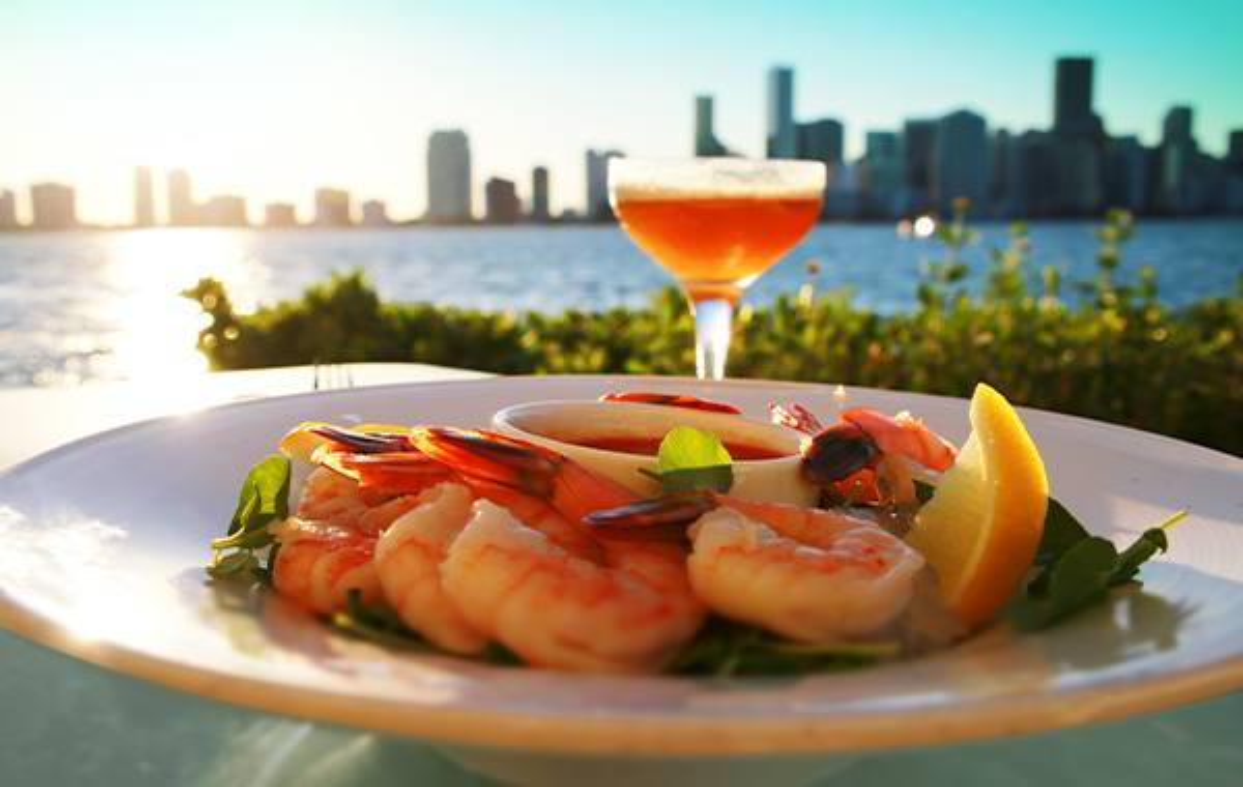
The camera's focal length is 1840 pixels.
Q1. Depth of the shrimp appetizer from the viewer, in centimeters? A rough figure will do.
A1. Roughly 38 cm

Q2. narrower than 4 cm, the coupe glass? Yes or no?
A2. No

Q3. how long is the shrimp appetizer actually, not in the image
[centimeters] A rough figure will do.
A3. Roughly 20 cm

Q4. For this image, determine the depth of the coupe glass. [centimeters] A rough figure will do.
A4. Roughly 69 cm

